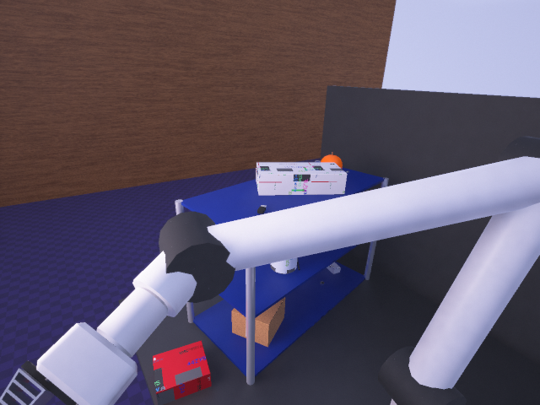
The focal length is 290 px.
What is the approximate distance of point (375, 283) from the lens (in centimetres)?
96.5

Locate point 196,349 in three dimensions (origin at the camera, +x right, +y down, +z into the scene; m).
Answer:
(-0.167, 0.333, 0.667)

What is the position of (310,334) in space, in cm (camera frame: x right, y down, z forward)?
(10.4, 34.3, 76.6)

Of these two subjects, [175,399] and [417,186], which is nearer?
[417,186]

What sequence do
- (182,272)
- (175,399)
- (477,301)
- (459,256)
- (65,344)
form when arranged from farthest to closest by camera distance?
(459,256), (175,399), (477,301), (182,272), (65,344)

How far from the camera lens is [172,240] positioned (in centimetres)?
34.0

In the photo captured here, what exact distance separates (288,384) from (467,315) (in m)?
0.420

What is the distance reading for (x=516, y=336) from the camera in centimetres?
74.5

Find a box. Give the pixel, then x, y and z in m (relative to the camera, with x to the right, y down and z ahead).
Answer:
(299, 178), at (0.071, -0.057, 0.694)

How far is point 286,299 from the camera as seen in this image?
876 millimetres

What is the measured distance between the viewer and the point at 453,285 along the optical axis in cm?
40.8

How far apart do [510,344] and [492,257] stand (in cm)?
60.3

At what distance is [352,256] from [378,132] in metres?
0.457

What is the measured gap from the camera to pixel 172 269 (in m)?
0.318

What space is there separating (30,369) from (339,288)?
31.52 inches

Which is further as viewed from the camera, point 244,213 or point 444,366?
point 244,213

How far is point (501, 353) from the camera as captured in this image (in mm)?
729

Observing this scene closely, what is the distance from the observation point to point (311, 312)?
828 mm
